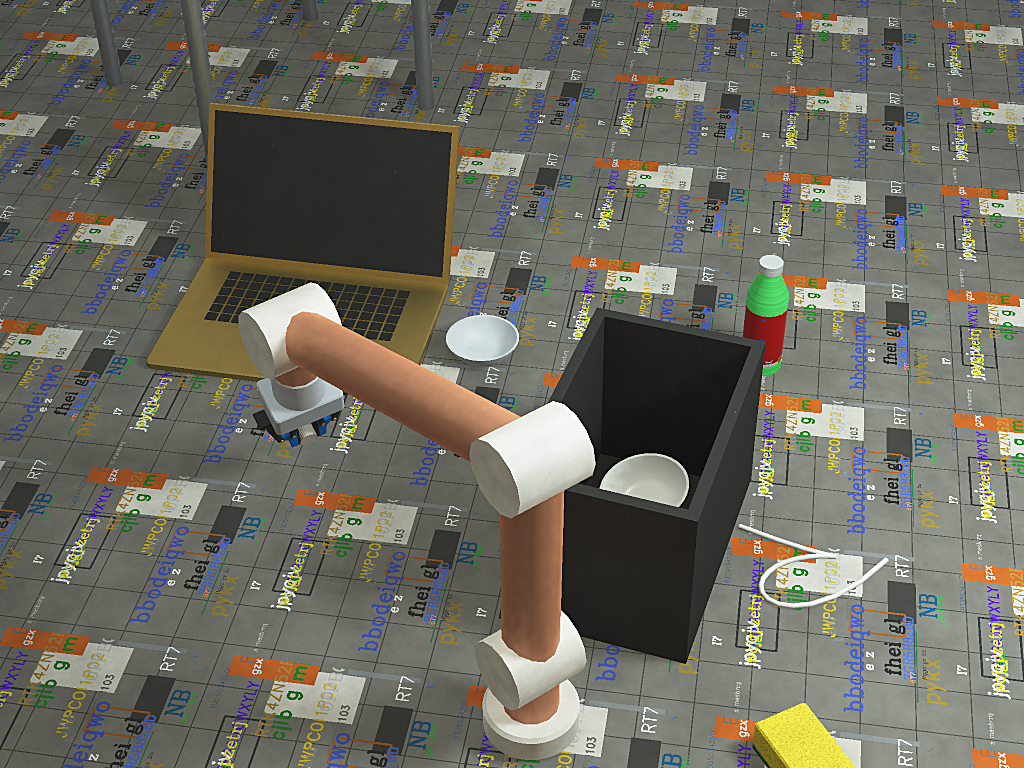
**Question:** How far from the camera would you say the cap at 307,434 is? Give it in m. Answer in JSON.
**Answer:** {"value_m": 1.91}

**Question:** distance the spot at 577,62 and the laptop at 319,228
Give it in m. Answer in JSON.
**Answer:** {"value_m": 0.69}

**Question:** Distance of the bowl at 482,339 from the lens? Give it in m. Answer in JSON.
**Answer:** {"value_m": 2.18}

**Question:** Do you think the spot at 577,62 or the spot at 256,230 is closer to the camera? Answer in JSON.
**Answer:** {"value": "spot at 256,230"}

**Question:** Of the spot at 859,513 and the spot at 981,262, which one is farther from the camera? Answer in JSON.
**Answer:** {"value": "spot at 981,262"}

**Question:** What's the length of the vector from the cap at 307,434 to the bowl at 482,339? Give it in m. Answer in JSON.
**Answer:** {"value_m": 0.36}

